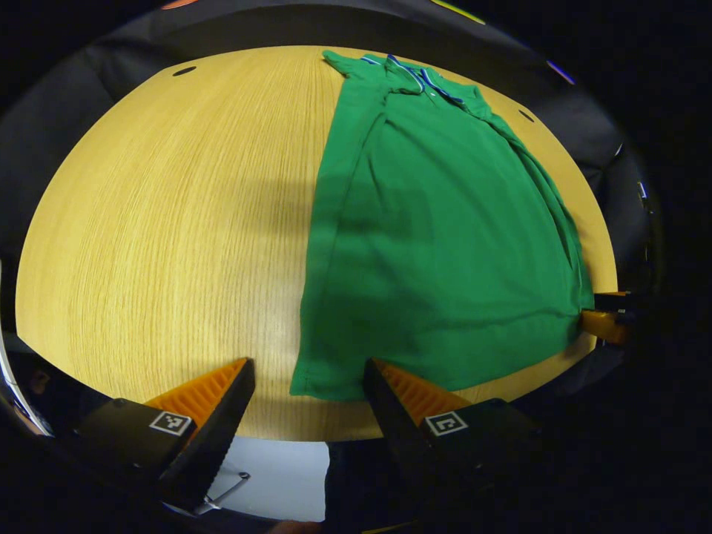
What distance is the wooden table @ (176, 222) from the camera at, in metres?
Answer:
Approximately 0.164 metres.
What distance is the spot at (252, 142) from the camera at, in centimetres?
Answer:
Approximately 21.0 centimetres.
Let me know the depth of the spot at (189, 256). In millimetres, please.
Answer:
Approximately 159 millimetres.
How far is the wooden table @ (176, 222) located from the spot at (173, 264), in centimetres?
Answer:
Approximately 4.6 centimetres.
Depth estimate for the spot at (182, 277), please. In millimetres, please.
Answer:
Approximately 153 millimetres.
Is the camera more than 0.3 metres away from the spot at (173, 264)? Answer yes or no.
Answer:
No.
